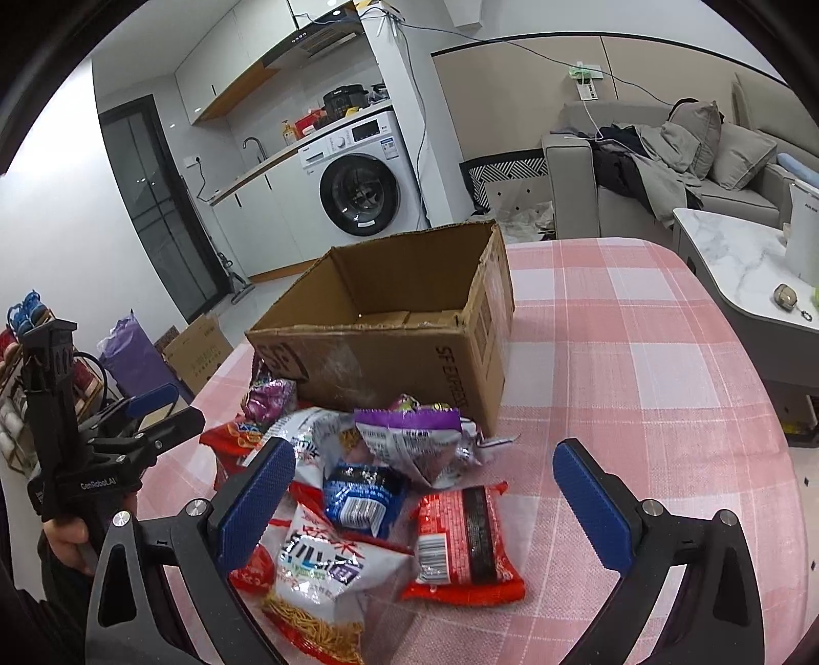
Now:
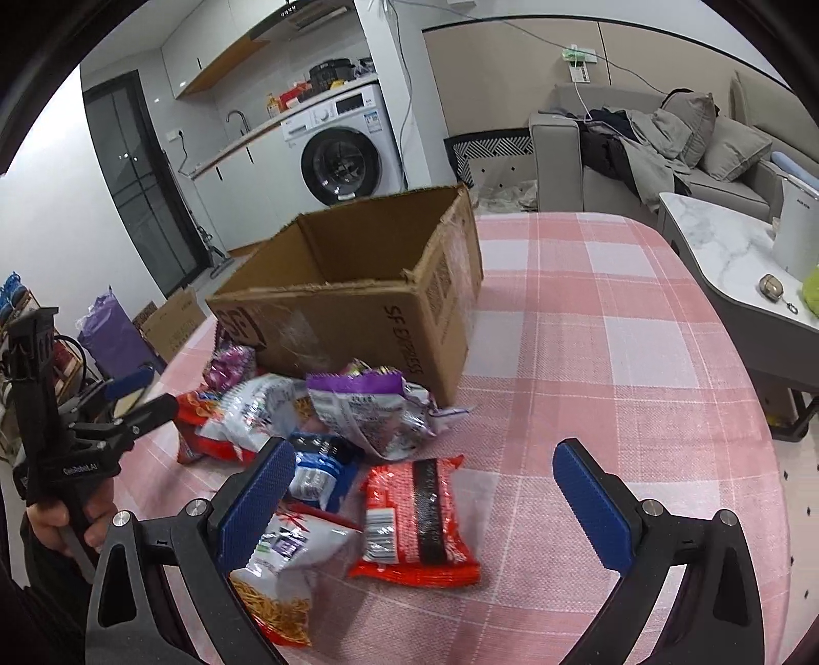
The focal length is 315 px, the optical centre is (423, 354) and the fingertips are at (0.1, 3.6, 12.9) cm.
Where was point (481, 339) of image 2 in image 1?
[516, 370]
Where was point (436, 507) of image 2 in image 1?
[486, 531]
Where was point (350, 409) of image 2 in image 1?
[404, 443]
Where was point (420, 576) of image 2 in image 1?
[470, 595]
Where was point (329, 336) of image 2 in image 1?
[375, 372]
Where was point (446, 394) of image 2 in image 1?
[488, 425]
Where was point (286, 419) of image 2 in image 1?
[332, 450]
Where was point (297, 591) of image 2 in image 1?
[352, 614]
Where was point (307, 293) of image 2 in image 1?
[356, 332]
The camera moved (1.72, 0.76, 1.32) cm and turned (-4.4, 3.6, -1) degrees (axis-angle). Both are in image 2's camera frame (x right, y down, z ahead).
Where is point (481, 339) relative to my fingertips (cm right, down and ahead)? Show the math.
Match in image 1: (516, 370)
Lens distortion: too large to triangulate
Estimated depth ≈ 28.6 cm
Right of the camera = (x - centre x) · depth / focal length = (481 - 423) · 28.6 / 315 = 5.3 cm
Down from the camera = (y - centre y) · depth / focal length = (339 - 354) · 28.6 / 315 = -1.4 cm
From the fingertips = (right, down, depth) - fingertips = (5.3, -1.4, 28.6) - (0.1, 3.6, 12.9) = (5.2, -5.0, 15.7) cm
Between the fingers? no
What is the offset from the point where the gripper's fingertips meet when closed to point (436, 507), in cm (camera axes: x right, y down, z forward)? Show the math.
Match in image 1: (486, 531)
Lens distortion: too large to triangulate
Estimated depth ≈ 15.7 cm
Right of the camera ≈ 0.7 cm
Down from the camera ≈ 8.4 cm
From the fingertips = (right, down, depth) - fingertips = (0.7, 8.4, 15.7) - (0.1, 3.6, 12.9) = (0.6, 4.8, 2.8) cm
Between the fingers? no
